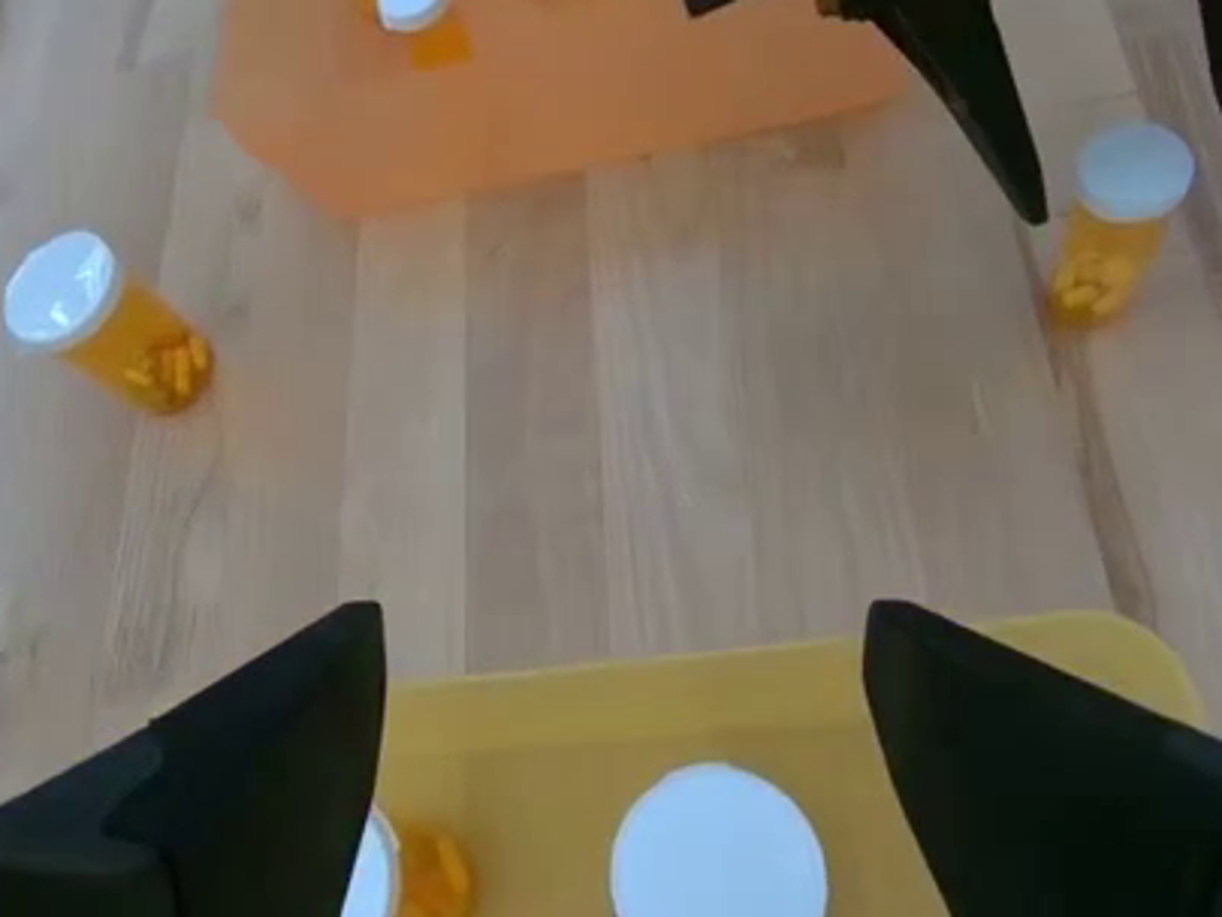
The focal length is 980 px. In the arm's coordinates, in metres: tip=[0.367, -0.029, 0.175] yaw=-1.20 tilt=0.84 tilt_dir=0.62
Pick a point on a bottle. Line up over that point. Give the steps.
Bottle: at (1132, 164)
Where the gripper would land: (736, 797)
Offset right in the image ≈ 0.113 m
Offset up in the image ≈ 0.146 m
Image right, in the arm's axes = (cos(yaw), sin(yaw)) = (cos(-1.20), sin(-1.20)) = (0.362, -0.932)
Image up, in the arm's axes = (-sin(yaw), cos(yaw)) = (0.932, 0.362)
Move = offset right × image right + offset up × image up = 0.113 × (0.362, -0.932) + 0.146 × (0.932, 0.362) = (0.177, -0.052) m
New position = tip + move = (0.367, -0.029) + (0.177, -0.052) = (0.544, -0.081) m
Length of the move = √(0.177² + (-0.052)²) = 0.184 m
Already lined up (within 0.02 m)? 0.184 ≥ 0.02, so no
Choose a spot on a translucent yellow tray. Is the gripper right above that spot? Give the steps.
Translucent yellow tray: at (523, 755)
Where the gripper would land: (736, 797)
Offset right in the image ≈ -0.067 m
Offset up in the image ≈ 0.024 m
Image right, in the arm's axes = (cos(yaw), sin(yaw)) = (cos(-1.20), sin(-1.20)) = (0.362, -0.932)
Image up, in the arm's axes = (-sin(yaw), cos(yaw)) = (0.932, 0.362)
Move = offset right × image right + offset up × image up = -0.067 × (0.362, -0.932) + 0.024 × (0.932, 0.362) = (-0.002, 0.071) m
New position = tip + move = (0.367, -0.029) + (-0.002, 0.071) = (0.365, 0.042) m
Length of the move = √((-0.002)² + 0.071²) = 0.071 m
Lined up (within 0.02 m)? 0.071 ≥ 0.02, so no
